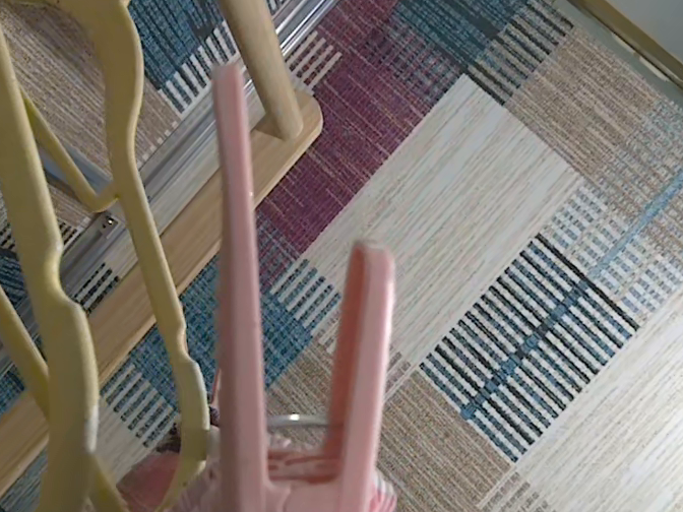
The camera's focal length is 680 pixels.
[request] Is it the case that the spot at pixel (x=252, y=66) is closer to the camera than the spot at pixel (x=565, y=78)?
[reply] yes
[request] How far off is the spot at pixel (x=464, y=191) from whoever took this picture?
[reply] 818 millimetres
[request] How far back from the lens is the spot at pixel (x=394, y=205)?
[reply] 824 millimetres
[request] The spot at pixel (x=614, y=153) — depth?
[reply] 805 millimetres
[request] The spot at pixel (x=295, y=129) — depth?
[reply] 609 millimetres
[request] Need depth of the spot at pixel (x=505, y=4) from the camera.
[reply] 857 millimetres
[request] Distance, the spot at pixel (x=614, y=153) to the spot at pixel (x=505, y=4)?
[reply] 213 millimetres
